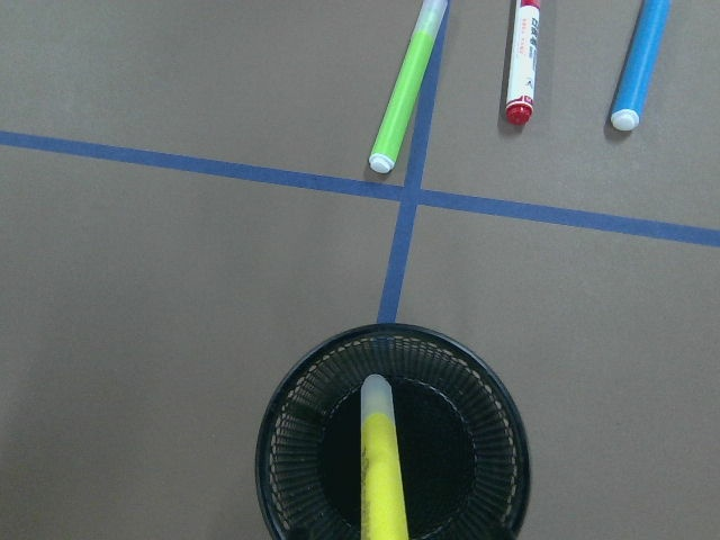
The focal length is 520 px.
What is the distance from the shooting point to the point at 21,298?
0.31 meters

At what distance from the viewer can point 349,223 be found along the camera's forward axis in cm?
30.7

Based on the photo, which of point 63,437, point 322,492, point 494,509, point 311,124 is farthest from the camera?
point 311,124

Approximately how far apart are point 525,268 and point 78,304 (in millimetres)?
258

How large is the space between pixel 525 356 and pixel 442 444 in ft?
0.22

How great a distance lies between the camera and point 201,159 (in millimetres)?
330

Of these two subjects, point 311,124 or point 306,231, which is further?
point 311,124

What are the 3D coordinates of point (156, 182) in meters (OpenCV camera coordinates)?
(-0.127, -0.056, 0.328)

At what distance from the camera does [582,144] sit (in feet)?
1.02

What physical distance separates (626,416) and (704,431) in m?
0.04

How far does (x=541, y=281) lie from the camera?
285 mm

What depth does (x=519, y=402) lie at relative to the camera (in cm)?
26.6

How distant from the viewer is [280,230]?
1.014 ft

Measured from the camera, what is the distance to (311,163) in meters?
0.32

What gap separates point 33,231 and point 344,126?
20.5 cm

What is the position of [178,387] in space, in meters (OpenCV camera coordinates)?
(-0.099, 0.063, 0.284)

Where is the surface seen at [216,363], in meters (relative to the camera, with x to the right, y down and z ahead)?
(-0.079, 0.050, 0.286)

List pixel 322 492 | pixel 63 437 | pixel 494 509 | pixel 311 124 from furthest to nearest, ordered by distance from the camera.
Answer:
pixel 311 124
pixel 63 437
pixel 322 492
pixel 494 509

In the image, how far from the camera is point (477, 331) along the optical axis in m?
0.28

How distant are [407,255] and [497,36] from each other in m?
0.16

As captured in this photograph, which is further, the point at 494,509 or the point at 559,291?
the point at 559,291

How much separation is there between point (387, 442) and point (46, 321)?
0.728 feet

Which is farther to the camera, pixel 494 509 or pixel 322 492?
pixel 322 492
